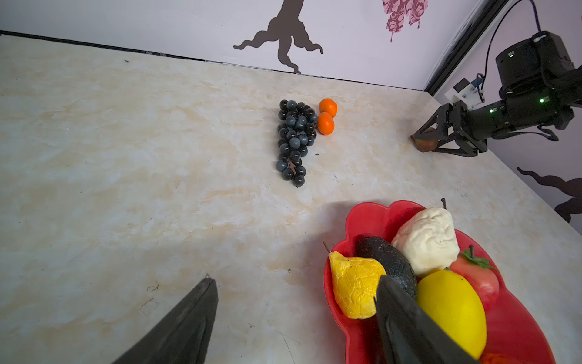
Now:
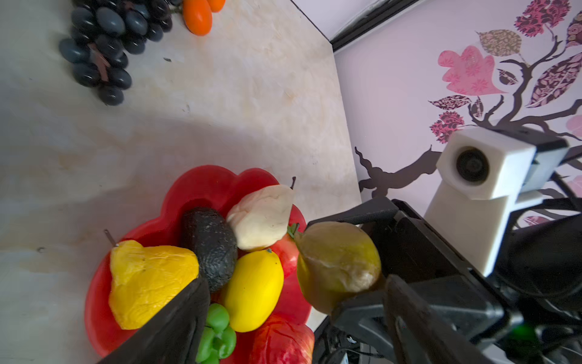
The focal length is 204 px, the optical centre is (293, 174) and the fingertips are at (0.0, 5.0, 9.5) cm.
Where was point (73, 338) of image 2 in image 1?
[315, 335]
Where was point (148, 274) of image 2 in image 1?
[354, 268]
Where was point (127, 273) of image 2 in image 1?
[342, 268]
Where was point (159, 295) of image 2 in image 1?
[367, 282]
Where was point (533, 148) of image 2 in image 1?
out of view
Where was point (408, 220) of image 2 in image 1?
out of view
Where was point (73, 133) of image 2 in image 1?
[288, 205]
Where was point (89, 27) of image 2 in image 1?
[287, 150]
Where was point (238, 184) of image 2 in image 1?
[391, 215]
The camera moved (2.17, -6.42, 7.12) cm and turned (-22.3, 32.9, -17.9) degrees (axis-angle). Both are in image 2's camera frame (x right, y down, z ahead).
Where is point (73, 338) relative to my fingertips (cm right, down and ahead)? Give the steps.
Same point in image 1: (315, 335)
Lens distortion: small
Without the rotation = (315, 335) rotated by (22.3, -32.9, 17.9) degrees = (159, 228)
Parallax in y = 228 − 338 = -110 px
Pixels from centre = 228 − 174 = 54 px
Depth = (focal length × move down − pixels from centre × move ahead) ÷ parallax = (204 × (-6.42) − 54 × 7.12) ÷ (-110) = (-1309.68 − 384.48) ÷ (-110) = -1694.16 ÷ (-110) = 15.4 cm
Right of the camera ≈ -16.7 cm
Down from the camera ≈ 11.6 cm
From the fingertips = (right, down, depth) − fingertips = (-16.7, 11.6, 15.4) − (0.0, 5.0, 9.5) = (-16.7, 6.6, 5.9) cm
If I closed now, would that point be between the fingertips? no
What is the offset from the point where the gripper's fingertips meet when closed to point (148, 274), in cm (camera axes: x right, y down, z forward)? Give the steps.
Same point in image 1: (354, 268)
Lens distortion: small
Without the rotation = (354, 268) rotated by (22.3, -32.9, 17.9) degrees = (216, 178)
Parallax in y = 178 − 274 = -96 px
Pixels from centre = 178 − 174 = 4 px
Depth = (focal length × move down − pixels from centre × move ahead) ÷ parallax = (204 × (-6.42) − 4 × 7.12) ÷ (-96) = (-1309.68 − 28.48) ÷ (-96) = -1338.16 ÷ (-96) = 13.9 cm
Right of the camera ≈ -9.9 cm
Down from the camera ≈ 6.4 cm
From the fingertips = (right, down, depth) − fingertips = (-9.9, 6.4, 13.9) − (0.0, 5.0, 9.5) = (-9.9, 1.4, 4.4) cm
If I closed now, would that point be between the fingertips? no
